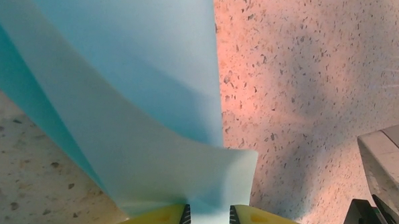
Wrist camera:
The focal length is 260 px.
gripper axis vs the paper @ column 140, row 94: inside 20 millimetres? nope
